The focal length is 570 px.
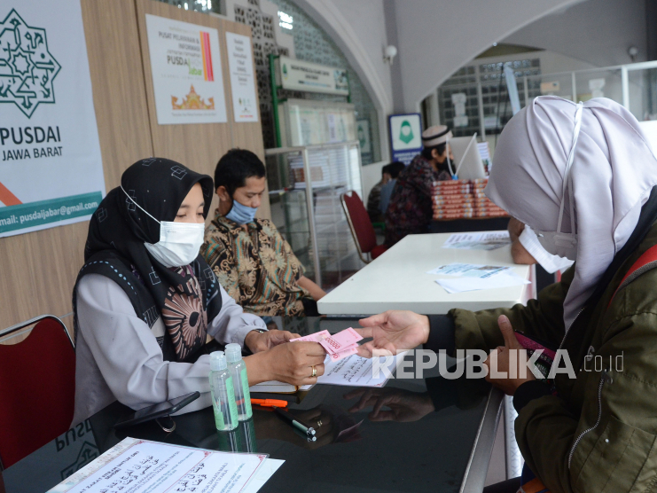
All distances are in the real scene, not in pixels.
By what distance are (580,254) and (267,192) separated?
3526 millimetres

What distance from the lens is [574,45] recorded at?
41.7 feet

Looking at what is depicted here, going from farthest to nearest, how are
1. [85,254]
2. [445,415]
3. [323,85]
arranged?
[323,85] > [85,254] > [445,415]

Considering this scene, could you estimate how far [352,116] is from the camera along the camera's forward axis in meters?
7.44

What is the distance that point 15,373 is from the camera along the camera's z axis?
154 centimetres

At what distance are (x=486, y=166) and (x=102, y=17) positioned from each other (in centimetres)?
325

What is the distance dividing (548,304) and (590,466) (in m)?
0.65

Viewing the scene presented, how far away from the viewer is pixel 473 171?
14.0 ft

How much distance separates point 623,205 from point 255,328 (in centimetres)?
107

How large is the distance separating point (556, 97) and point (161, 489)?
41.5 inches

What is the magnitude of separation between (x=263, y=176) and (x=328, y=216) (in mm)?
2968

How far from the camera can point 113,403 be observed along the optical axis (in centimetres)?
138

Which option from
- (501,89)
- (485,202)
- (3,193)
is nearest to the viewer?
(3,193)

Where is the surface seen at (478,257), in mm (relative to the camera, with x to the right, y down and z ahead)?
(671, 50, 2569)

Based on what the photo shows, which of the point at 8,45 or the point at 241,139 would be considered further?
the point at 241,139

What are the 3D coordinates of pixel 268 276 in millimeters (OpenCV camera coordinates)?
(-275, 135, 2603)

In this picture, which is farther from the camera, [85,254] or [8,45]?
[8,45]

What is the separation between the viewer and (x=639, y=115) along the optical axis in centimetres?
962

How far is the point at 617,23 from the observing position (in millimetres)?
12392

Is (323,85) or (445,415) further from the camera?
(323,85)

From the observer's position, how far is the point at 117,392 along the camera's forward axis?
1326 millimetres

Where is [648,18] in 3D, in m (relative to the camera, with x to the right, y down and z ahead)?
(6.79, -4.85, 12.20)

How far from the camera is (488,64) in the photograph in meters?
13.0
